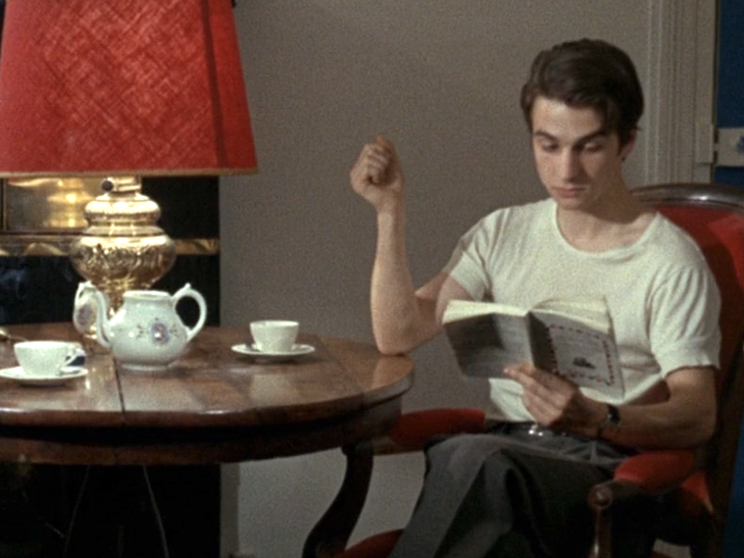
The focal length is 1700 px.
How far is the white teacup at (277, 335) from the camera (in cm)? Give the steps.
Endpoints: (249, 332), (299, 332)
True size ~ 8.2 cm
Size in the image = 299 - 249 = 50 px
Depth = focal length * true size / size in the image = 1700 * 8.2 / 50 = 278.8 cm
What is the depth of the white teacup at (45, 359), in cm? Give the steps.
Endpoints: (14, 357), (85, 357)
True size ~ 10.4 cm
Size in the image = 85 - 14 = 71 px
Depth = focal length * true size / size in the image = 1700 * 10.4 / 71 = 249.0 cm
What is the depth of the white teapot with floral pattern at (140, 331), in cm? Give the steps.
Endpoints: (72, 320), (205, 321)
True size ~ 20.5 cm
Size in the image = sqrt((205 - 72)**2 + (321 - 320)**2) = 133 px
Depth = focal length * true size / size in the image = 1700 * 20.5 / 133 = 262.0 cm
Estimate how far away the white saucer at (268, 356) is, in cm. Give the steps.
Endpoints: (232, 351), (315, 351)
True size ~ 13.7 cm
Size in the image = 315 - 232 = 83 px
Depth = focal length * true size / size in the image = 1700 * 13.7 / 83 = 280.6 cm
